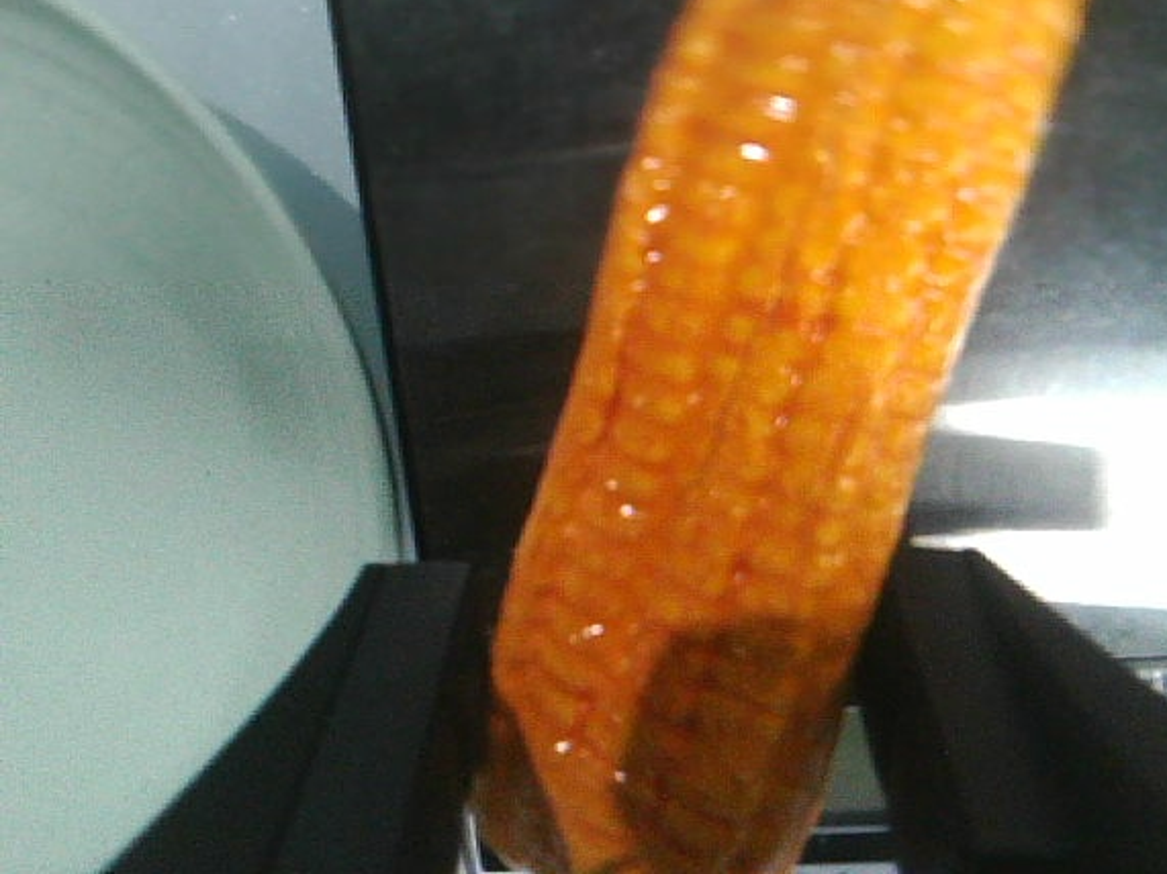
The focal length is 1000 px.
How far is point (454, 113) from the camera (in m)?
0.139
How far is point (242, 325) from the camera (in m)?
0.178
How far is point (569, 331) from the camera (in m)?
0.141
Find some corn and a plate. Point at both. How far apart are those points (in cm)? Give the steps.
Corn: at (855, 82), depth ≈ 9.6 cm
Plate: at (197, 491), depth ≈ 18.5 cm
Offset across the image ≈ 11.4 cm
Depth offset = 18.5 − 9.6 = 8.9 cm
Straight-line distance = √(offset across the image² + depth offset²) = √(11.4² + 8.9²) = 14.5 cm
